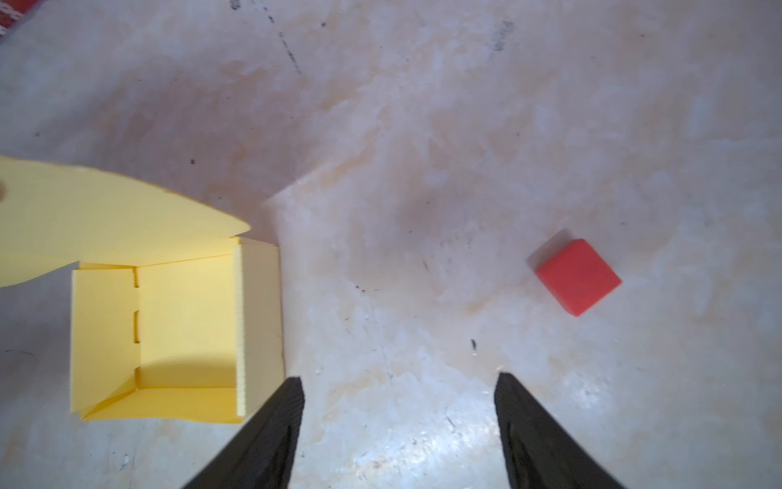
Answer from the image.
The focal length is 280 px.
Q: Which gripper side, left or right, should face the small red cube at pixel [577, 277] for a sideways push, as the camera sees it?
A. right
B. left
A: A. right
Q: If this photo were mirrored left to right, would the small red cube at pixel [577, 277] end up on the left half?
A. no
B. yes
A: B. yes
